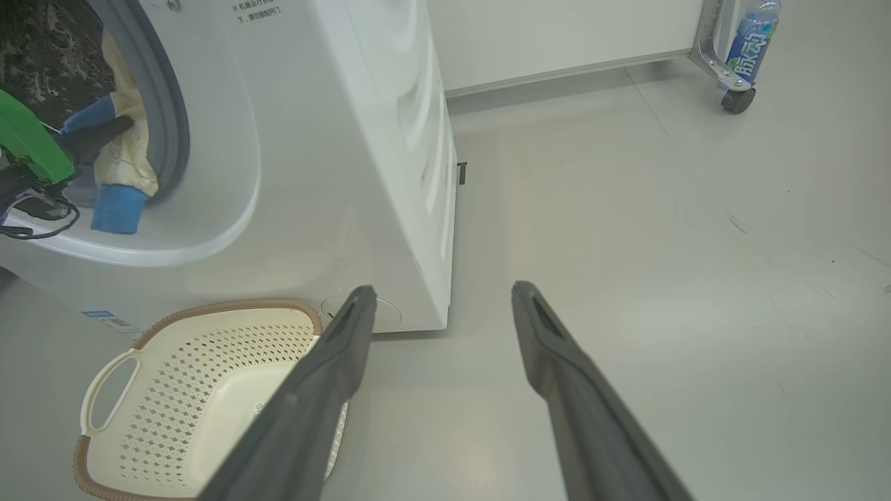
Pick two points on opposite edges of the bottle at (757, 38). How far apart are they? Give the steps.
True size ≈ 6.9 cm
Opposite edges: (737, 30), (769, 43)
Size in the image = √((769 - 737)² + (43 - 30)²) = 35 px
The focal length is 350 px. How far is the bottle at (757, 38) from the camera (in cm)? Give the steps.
Depth = focal length · true size / size in the image = 350 · 6.9 / 35 = 69.0 cm
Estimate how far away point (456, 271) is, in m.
0.584
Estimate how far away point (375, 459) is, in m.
0.422
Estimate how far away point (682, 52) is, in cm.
78.3
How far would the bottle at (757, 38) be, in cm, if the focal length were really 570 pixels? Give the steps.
Depth = focal length · true size / size in the image = 570 · 6.9 / 35 = 112.4 cm
